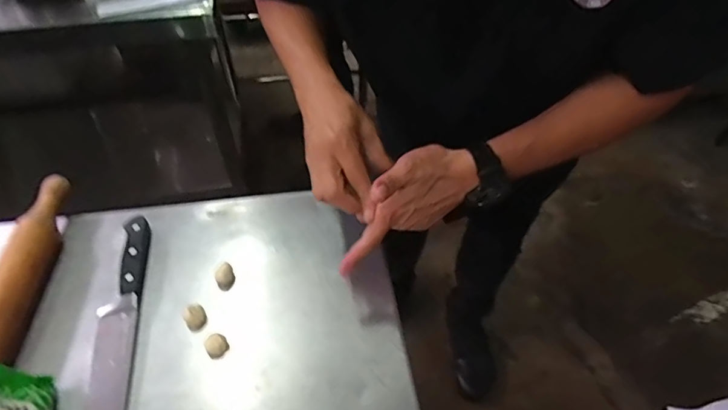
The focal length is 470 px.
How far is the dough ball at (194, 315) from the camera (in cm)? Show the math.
Endpoints: (194, 303), (194, 331)
True span ≈ 3.3 cm
Apparent span = 331 - 303 = 28 px
Depth = focal length · true span / apparent span = 470 · 3.3 / 28 = 55.4 cm
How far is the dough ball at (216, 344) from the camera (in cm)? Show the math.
Endpoints: (210, 334), (221, 356)
True span ≈ 2.8 cm
Apparent span = √((221 - 210)² + (356 - 334)²) = 25 px
Depth = focal length · true span / apparent span = 470 · 2.8 / 25 = 52.6 cm
